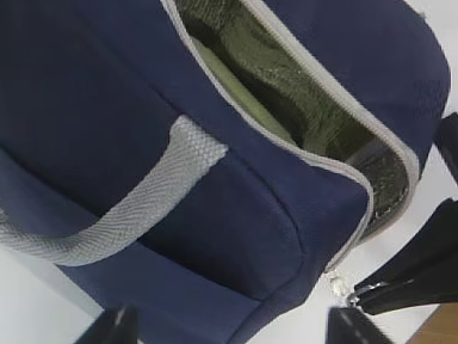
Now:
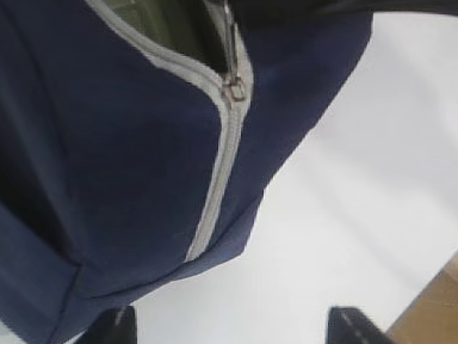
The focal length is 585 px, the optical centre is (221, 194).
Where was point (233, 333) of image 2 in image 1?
out of view
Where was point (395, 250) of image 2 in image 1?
hidden
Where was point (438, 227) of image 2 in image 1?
hidden
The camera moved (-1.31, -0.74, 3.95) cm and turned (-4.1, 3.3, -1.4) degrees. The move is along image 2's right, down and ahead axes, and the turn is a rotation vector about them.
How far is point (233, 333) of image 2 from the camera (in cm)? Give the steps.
In image 1: out of view, so can't triangulate
Estimated depth ≈ 36.0 cm
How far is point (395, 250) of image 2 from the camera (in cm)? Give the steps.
In image 1: hidden, so can't triangulate
Estimated depth ≈ 42.9 cm
